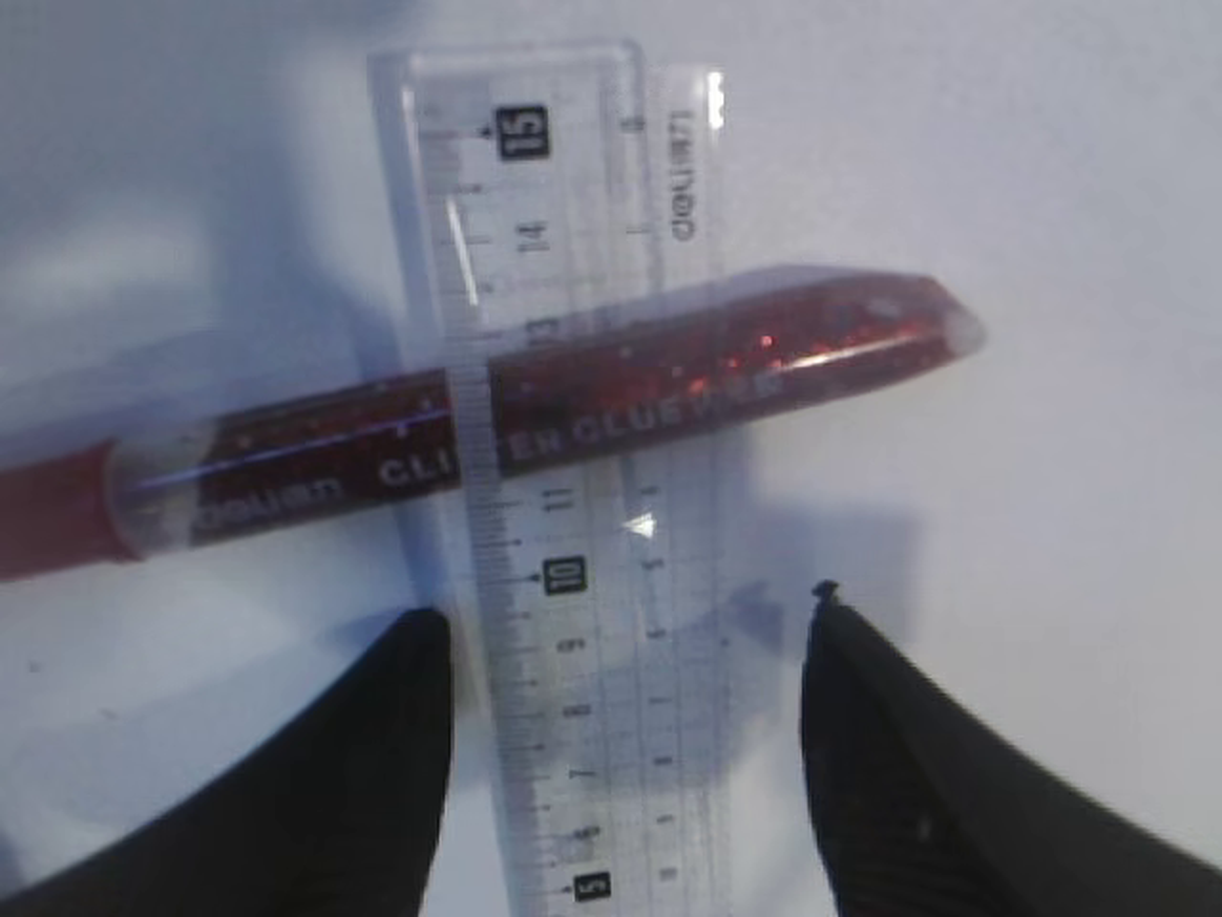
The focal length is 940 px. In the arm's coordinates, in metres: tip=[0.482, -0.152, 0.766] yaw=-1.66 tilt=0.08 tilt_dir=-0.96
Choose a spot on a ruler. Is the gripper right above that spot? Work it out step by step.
Ruler: pixel (604, 692)
Going straight down, the gripper lands at: (629, 674)
Offset right in the picture ≈ -0.004 m
Offset up in the picture ≈ 0.001 m
Picture right, in the arm's axes = (cos(yaw), sin(yaw)) = (cos(-1.66), sin(-1.66)) = (-0.089, -0.996)
Picture up, in the arm's axes = (-sin(yaw), cos(yaw)) = (0.996, -0.089)
Move = offset right × picture right + offset up × picture up = -0.004 × (-0.089, -0.996) + 0.001 × (0.996, -0.089) = (0.001, 0.004) m
Target = tip + move = (0.482, -0.152) + (0.001, 0.004) = (0.483, -0.148) m
Distance to move = √(0.001² + 0.004²) = 0.004 m
Lined up (within 0.02 m)? 0.004 < 0.02, so yes
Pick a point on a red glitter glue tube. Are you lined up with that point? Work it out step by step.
Red glitter glue tube: pixel (249, 472)
Going straight down, the gripper lands at: (629, 674)
Offset right in the picture ≈ -0.042 m
Offset up in the picture ≈ 0.031 m
Picture right, in the arm's axes = (cos(yaw), sin(yaw)) = (cos(-1.66), sin(-1.66)) = (-0.089, -0.996)
Picture up, in the arm's axes = (-sin(yaw), cos(yaw)) = (0.996, -0.089)
Move = offset right × picture right + offset up × picture up = -0.042 × (-0.089, -0.996) + 0.031 × (0.996, -0.089) = (0.035, 0.039) m
Target = tip + move = (0.482, -0.152) + (0.035, 0.039) = (0.517, -0.113) m
Distance to move = √(0.035² + 0.039²) = 0.052 m
Lined up (within 0.02 m)? 0.052 ≥ 0.02, so no
